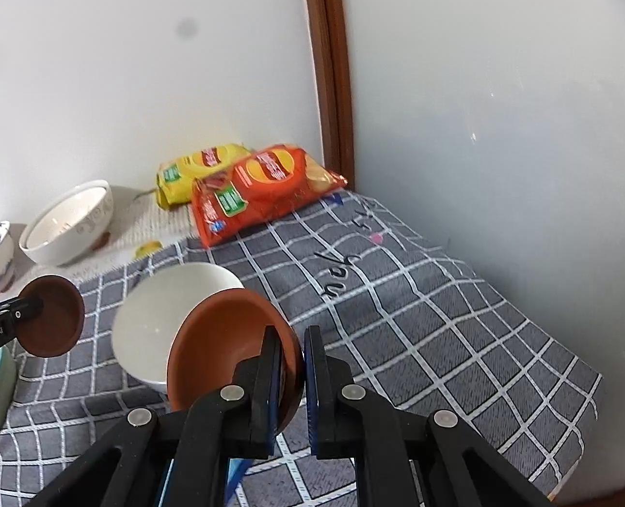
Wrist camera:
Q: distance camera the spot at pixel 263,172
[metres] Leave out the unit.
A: 0.377
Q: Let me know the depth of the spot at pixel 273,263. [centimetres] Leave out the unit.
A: 32.5
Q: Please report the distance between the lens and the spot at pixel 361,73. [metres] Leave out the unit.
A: 0.472
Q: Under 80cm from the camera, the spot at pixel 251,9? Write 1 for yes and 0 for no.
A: 1
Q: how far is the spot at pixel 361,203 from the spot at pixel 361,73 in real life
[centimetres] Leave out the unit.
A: 27.1
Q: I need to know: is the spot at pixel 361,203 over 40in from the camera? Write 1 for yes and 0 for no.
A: 0
